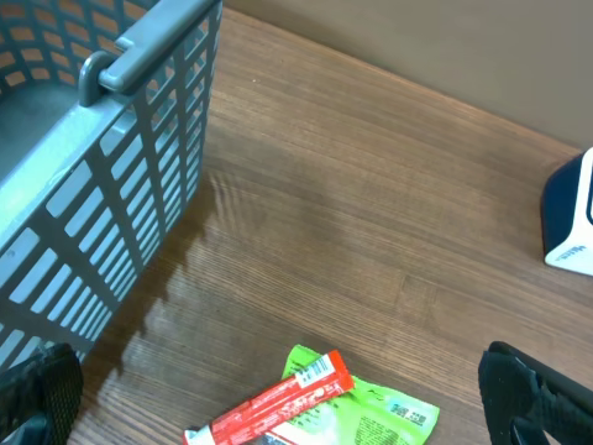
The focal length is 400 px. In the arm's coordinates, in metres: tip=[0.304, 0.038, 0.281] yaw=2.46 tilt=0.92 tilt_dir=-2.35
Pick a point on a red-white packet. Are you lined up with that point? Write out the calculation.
Red-white packet: at (321, 382)
Spot straight below the gripper: (239, 405)
Offset right in the picture ≈ 0.067 m
Offset up in the picture ≈ 0.017 m
Picture right, in the arm's axes = (cos(yaw), sin(yaw)) = (cos(2.46), sin(2.46)) = (-0.777, 0.630)
Picture up, in the arm's axes = (-sin(yaw), cos(yaw)) = (-0.630, -0.777)
Move = offset right * picture right + offset up * picture up = 0.067 * (-0.777, 0.630) + 0.017 * (-0.630, -0.777) = (-0.063, 0.029) m
Target = tip + move = (0.304, 0.038) + (-0.063, 0.029) = (0.241, 0.067) m
Distance to move = sqrt((-0.063)^2 + 0.029^2) = 0.069 m
Lined up (within 0.02 m)? 0.069 >= 0.02, so no
